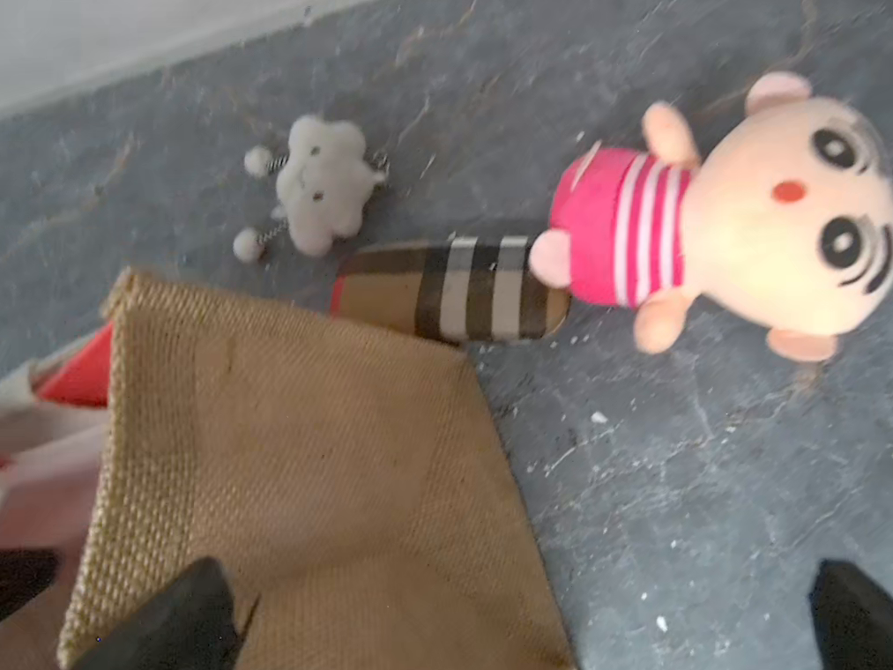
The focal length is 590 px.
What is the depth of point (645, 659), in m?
0.319
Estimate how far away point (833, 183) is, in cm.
27.4
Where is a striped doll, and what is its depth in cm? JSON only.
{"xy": [722, 221], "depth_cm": 28.8}
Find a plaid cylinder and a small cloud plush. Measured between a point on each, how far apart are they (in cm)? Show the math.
Plaid cylinder: pixel (456, 289), depth: about 36.2 cm
Small cloud plush: pixel (319, 186), depth: about 40.4 cm
Gap across the image: about 11.7 cm
Depth gap = 40.4 - 36.2 = 4.2 cm
Distance = sqrt(gap across the image^2 + depth gap^2) = sqrt(11.7^2 + 4.2^2) = 12.4 cm
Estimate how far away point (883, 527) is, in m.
0.309
